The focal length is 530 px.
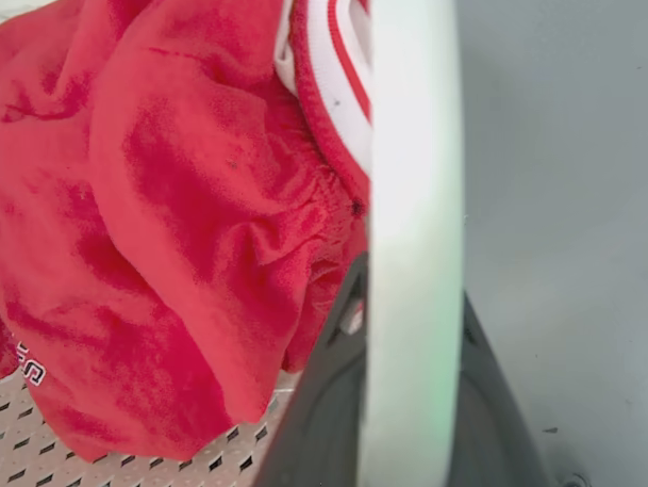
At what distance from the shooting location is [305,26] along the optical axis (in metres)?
0.167

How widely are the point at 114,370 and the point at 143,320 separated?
2.2cm

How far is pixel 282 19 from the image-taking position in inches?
6.79

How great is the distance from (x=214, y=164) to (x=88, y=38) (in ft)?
0.228

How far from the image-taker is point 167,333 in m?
0.199

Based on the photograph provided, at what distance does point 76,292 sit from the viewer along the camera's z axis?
20.1 centimetres

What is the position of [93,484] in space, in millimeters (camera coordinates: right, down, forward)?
(-96, 101, 232)

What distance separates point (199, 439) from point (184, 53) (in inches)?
5.56

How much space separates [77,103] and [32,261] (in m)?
0.060

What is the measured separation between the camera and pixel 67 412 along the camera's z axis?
0.227 meters

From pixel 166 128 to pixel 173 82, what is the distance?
0.014m

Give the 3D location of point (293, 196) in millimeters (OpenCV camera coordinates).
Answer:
(-10, -15, 172)

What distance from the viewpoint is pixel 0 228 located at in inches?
8.45

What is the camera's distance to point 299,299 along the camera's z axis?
0.585 feet

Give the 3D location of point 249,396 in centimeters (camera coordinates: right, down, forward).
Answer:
(-2.4, 5.0, 17.7)

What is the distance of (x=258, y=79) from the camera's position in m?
0.176

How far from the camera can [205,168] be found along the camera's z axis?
167 millimetres
